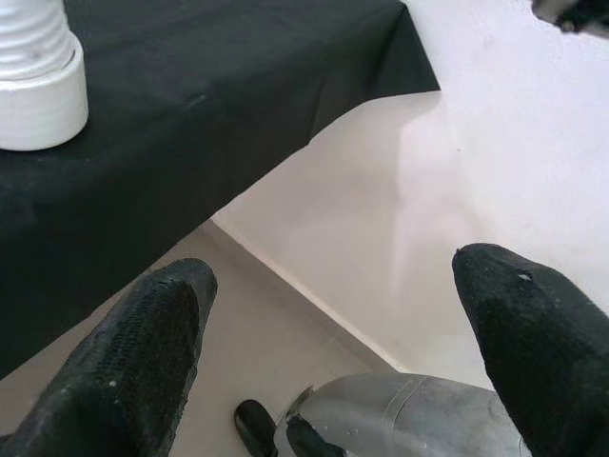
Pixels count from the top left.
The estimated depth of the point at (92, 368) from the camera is 6.0 cm.
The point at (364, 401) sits 37.7 cm from the camera.
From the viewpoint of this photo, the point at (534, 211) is 55.2 cm away.
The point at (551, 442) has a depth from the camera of 6.7 cm.
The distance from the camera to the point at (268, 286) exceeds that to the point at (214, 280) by 85.1 cm.
